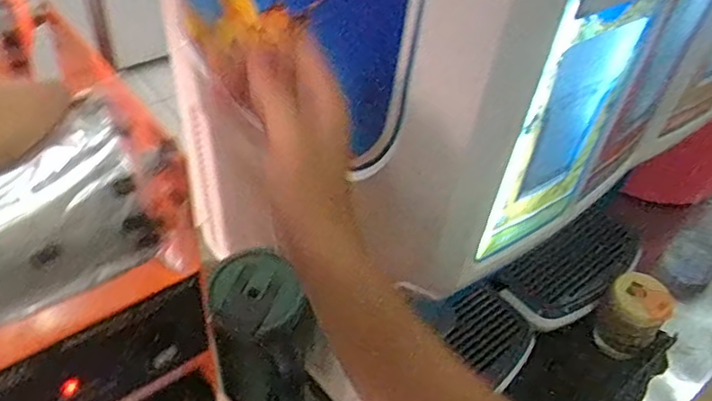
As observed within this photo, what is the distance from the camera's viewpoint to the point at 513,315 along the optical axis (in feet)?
2.746

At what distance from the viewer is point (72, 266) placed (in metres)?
0.346

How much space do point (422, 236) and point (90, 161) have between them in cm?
25.7

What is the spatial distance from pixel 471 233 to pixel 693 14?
0.767 ft

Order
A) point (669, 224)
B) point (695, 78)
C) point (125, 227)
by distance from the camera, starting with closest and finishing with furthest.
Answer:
point (125, 227)
point (695, 78)
point (669, 224)

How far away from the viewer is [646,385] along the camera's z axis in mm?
849

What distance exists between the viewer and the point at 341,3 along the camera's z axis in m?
0.406

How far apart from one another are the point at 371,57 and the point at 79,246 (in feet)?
0.711

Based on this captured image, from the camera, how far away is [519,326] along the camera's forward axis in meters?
0.837

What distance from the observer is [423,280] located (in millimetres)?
510

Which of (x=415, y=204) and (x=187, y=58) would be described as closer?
(x=415, y=204)

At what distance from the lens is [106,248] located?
1.154 feet

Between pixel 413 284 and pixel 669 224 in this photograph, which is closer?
pixel 413 284

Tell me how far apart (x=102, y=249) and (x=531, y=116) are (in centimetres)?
27.0

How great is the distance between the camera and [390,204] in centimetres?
47.7

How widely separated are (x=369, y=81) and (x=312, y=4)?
0.220ft

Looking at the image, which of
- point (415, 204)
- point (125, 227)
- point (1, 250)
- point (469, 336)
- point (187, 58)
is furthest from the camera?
point (469, 336)

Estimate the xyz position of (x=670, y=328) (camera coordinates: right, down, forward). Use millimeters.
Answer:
(463, 189, 898)

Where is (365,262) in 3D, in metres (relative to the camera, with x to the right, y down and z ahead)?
(0.006, 0.039, 0.390)

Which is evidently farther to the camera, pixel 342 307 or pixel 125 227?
pixel 342 307

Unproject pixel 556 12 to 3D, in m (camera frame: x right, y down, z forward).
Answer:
(0.111, -0.104, 0.337)

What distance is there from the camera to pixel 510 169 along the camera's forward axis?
0.418 metres

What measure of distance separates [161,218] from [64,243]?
0.057 meters
